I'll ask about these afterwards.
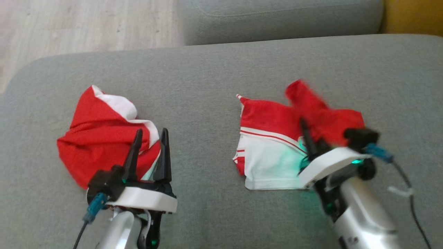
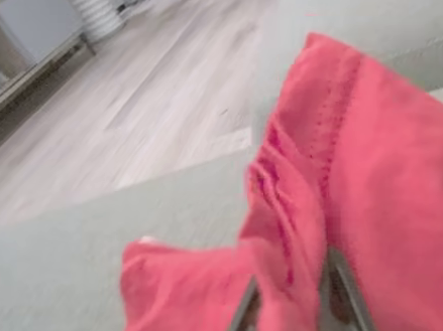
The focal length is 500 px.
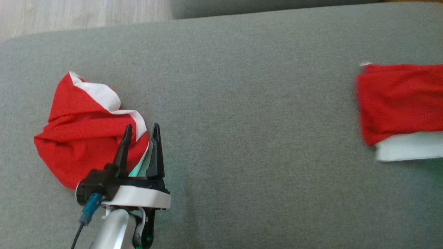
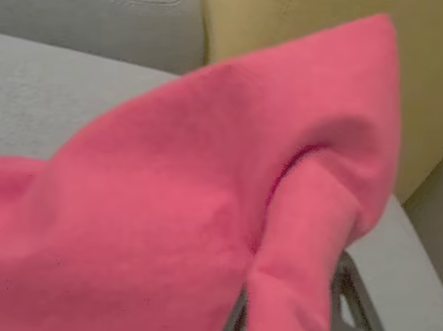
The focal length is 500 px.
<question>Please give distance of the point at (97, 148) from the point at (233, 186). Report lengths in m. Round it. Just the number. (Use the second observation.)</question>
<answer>1.5</answer>
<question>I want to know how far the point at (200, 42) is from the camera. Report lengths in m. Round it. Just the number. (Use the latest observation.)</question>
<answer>0.6</answer>
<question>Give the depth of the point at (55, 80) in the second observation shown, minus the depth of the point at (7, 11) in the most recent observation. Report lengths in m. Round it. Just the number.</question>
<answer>2.6</answer>
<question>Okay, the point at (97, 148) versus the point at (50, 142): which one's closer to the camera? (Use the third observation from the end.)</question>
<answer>point at (97, 148)</answer>
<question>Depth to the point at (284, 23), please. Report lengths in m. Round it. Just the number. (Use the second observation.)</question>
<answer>0.7</answer>
